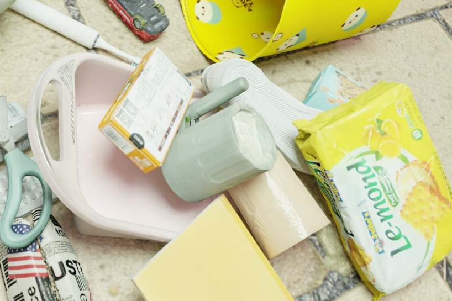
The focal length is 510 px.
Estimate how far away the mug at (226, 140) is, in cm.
57.2
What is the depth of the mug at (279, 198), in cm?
61.8
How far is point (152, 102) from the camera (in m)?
0.566
